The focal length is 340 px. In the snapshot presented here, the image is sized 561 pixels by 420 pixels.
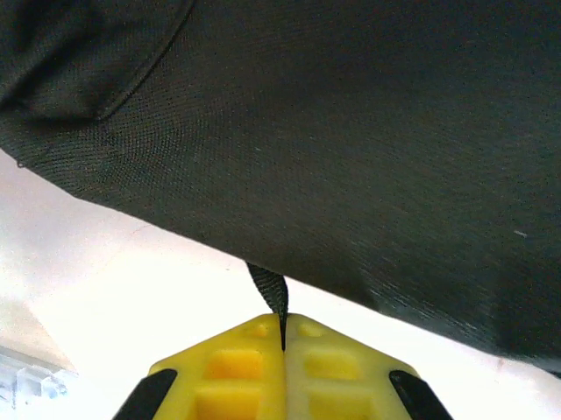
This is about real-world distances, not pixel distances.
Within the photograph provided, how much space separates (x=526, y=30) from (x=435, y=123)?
0.045 meters

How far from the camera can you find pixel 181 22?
0.544 ft

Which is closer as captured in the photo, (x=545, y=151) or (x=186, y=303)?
(x=545, y=151)

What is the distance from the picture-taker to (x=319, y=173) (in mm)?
142

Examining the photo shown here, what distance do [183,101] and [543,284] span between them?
6.61 inches

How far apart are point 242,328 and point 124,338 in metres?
0.189

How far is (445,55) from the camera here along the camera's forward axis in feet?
0.434

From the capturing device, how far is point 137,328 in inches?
8.98

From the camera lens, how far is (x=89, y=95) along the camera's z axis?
18.2cm

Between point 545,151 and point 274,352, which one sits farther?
point 545,151

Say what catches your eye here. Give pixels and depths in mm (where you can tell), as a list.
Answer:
- backpack [351,131]: 142 mm
- thin black webbing strap [270,293]

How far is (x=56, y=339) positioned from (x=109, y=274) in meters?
0.081

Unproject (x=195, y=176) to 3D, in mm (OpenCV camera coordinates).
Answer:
(-37, -14, 154)

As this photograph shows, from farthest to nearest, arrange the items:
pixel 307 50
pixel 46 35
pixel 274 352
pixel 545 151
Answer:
1. pixel 46 35
2. pixel 307 50
3. pixel 545 151
4. pixel 274 352

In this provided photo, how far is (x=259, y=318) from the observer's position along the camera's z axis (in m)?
0.088

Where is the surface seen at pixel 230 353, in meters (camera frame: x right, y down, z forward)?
(-0.010, 0.030, 0.071)

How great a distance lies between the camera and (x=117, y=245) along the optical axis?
229mm

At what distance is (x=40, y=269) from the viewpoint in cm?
26.0
